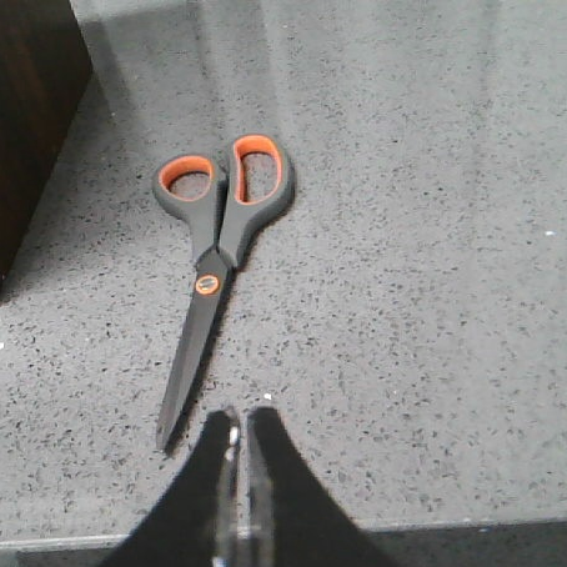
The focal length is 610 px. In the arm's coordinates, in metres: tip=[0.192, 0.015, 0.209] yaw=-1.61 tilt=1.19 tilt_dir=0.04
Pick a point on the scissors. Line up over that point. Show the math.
Scissors: at (212, 250)
Spot straight below the gripper: below the picture
Offset right in the picture ≈ -0.029 m
Offset up in the picture ≈ 0.165 m
Picture right, in the arm's axes = (cos(yaw), sin(yaw)) = (cos(-1.61), sin(-1.61)) = (-0.039, -0.999)
Picture up, in the arm's axes = (-sin(yaw), cos(yaw)) = (0.999, -0.039)
Move = offset right × picture right + offset up × picture up = -0.029 × (-0.039, -0.999) + 0.165 × (0.999, -0.039) = (0.166, 0.023) m
Goal = tip + move = (0.192, 0.015) + (0.166, 0.023) = (0.358, 0.038) m
Length of the move = √(0.166² + 0.023²) = 0.168 m
Lined up before moving (within 0.02 m)? 0.168 ≥ 0.02, so no
